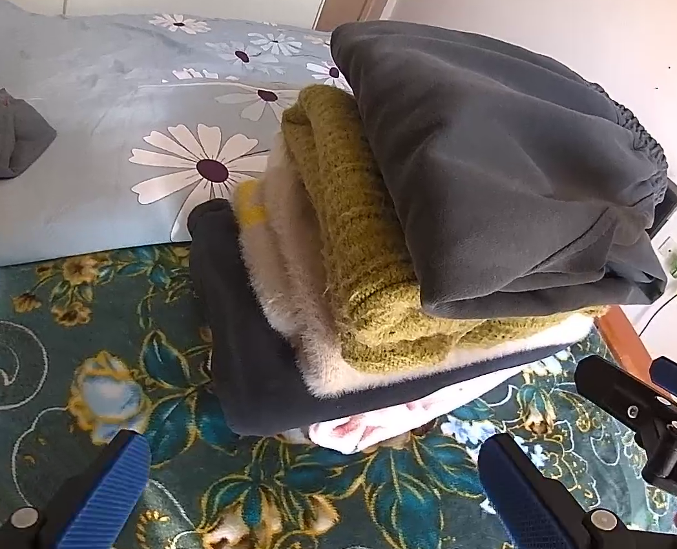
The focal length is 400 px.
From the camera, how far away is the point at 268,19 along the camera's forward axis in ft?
4.36

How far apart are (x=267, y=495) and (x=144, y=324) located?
0.599 feet

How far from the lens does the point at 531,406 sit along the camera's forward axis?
397 millimetres

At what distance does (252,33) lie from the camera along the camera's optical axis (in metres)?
0.96

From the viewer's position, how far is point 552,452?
0.36 m

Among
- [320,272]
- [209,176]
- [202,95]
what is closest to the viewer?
[320,272]

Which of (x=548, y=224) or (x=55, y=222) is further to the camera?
(x=55, y=222)

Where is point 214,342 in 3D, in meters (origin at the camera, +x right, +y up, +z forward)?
(-0.091, -0.049, 0.278)

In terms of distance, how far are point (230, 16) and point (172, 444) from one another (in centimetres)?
153.8

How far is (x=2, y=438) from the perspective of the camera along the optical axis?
0.21 m

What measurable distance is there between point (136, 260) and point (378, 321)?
0.30 meters

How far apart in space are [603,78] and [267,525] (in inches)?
76.88

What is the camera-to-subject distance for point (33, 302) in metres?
0.30

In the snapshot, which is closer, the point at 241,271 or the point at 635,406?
the point at 635,406

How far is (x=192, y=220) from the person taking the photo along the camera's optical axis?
35.4 centimetres

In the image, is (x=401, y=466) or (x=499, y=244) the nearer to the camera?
(x=499, y=244)

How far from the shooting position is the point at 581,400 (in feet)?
1.39

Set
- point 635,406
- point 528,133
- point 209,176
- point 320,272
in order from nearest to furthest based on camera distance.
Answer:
point 635,406 < point 528,133 < point 320,272 < point 209,176

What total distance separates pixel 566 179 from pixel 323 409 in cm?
20.3

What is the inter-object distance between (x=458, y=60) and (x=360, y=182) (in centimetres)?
9.5

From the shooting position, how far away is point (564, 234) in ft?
0.44

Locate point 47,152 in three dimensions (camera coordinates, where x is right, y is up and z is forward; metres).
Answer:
(-0.365, 0.169, 0.393)

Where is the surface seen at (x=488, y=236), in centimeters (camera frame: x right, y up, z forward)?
(5.0, 1.4, 12.8)
